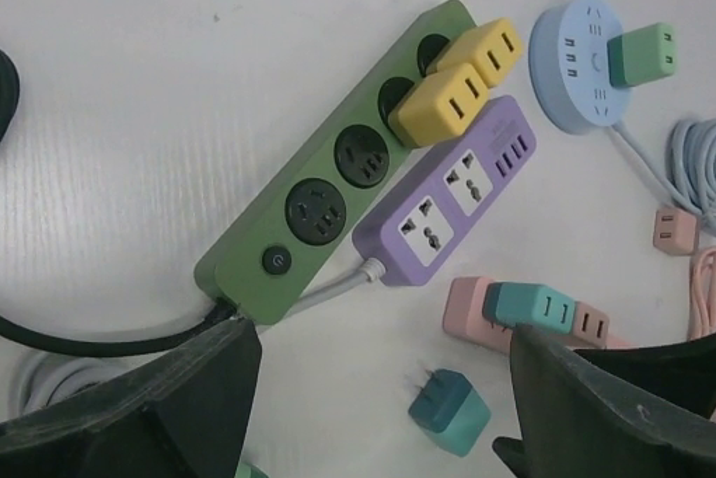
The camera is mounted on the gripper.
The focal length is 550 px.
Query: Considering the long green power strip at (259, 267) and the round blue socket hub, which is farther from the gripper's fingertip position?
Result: round blue socket hub
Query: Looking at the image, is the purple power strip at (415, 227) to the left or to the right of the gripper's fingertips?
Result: right
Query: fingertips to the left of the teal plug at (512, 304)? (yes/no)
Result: Yes.
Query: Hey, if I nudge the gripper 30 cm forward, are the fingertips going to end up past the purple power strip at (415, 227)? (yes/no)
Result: Yes.
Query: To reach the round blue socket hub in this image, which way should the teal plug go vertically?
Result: up
